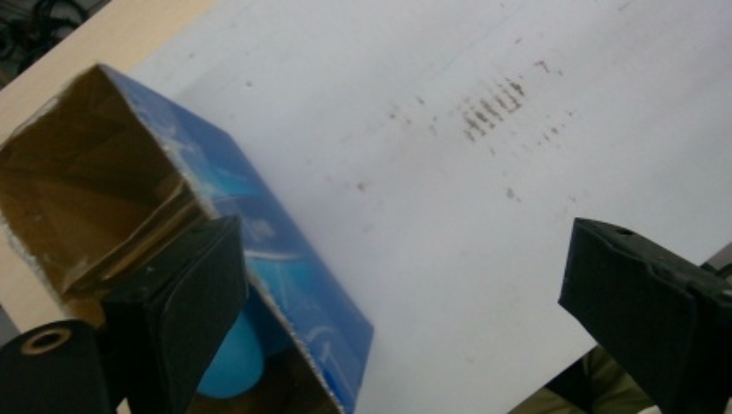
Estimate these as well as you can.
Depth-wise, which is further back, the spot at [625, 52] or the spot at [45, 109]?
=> the spot at [625, 52]
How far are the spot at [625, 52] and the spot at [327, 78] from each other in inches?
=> 11.5 inches
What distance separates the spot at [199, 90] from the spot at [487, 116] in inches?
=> 11.5 inches
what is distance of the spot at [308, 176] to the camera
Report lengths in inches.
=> 14.7 inches
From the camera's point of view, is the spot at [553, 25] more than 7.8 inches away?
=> yes
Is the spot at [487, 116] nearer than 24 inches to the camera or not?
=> yes
